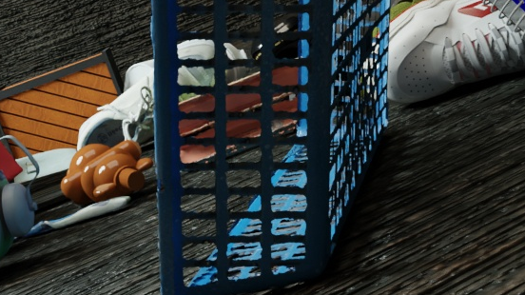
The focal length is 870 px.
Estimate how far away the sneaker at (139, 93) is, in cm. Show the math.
Edge pixels: (79, 146), (208, 39)
Physical span across the line of sight: about 21.8 cm
Span in pixels = sqrt((208 - 79)^2 + (146 - 39)^2) = 168 px
Depth = focal length * physical span / span in pixels = 870 * 21.8 / 168 = 112.9 cm
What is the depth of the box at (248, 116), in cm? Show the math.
Edge pixels: (178, 131), (306, 93)
Physical span across the line of sight: about 14.1 cm
Span in pixels = sqrt((306 - 178)^2 + (131 - 93)^2) = 134 px
Depth = focal length * physical span / span in pixels = 870 * 14.1 / 134 = 91.5 cm
